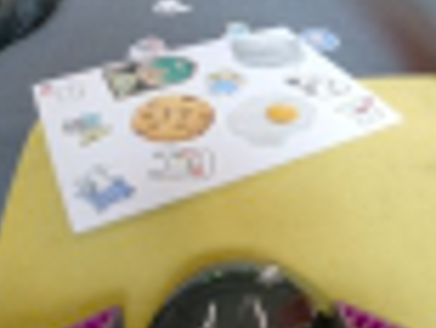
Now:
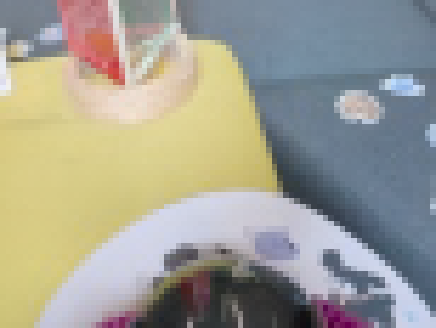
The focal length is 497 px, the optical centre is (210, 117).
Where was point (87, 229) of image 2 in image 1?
out of view
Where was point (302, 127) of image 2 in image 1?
out of view
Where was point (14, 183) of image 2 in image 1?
out of view
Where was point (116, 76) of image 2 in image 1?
out of view
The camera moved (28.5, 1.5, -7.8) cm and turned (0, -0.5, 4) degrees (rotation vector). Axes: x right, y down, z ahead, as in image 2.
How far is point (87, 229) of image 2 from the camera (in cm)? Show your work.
In image 1: out of view, so can't triangulate
Estimated depth ≈ 26.8 cm
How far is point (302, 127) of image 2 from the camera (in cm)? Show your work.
In image 1: out of view, so can't triangulate
Estimated depth ≈ 39.3 cm
